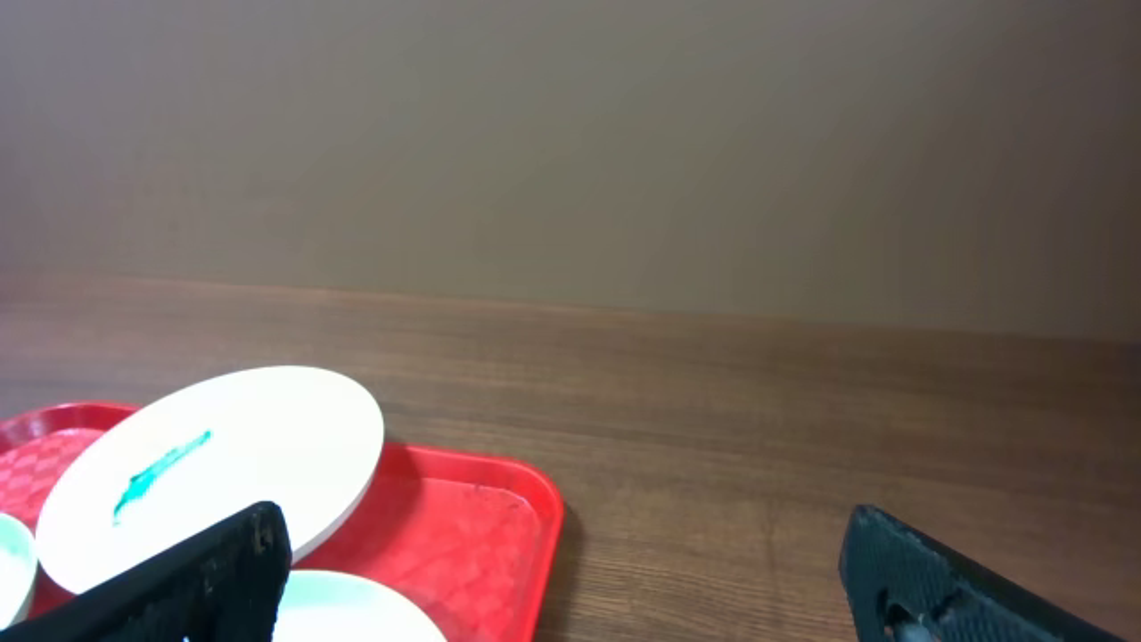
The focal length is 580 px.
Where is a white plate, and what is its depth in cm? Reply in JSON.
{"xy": [213, 468], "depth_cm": 37.0}
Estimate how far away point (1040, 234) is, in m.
0.52
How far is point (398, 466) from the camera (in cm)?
38.0
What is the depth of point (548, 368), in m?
0.51
